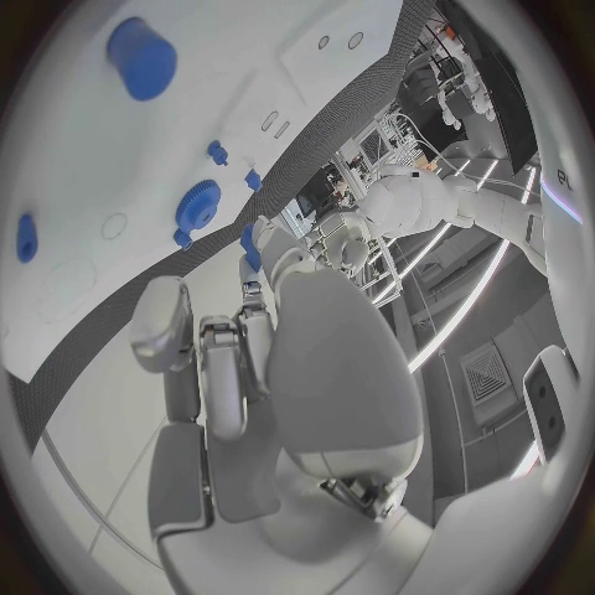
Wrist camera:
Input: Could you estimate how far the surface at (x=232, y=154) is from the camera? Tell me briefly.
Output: Maybe 16.0cm.
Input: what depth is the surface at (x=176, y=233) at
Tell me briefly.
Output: 18.2cm from the camera.
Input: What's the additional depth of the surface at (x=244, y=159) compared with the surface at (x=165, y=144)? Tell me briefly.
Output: by 10.8cm
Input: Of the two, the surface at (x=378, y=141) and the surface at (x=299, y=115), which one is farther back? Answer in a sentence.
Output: I think the surface at (x=378, y=141).
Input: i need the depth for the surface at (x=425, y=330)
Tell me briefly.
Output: Approximately 251.7cm.
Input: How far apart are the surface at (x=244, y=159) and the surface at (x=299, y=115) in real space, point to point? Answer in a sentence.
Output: That's roughly 9.2cm.
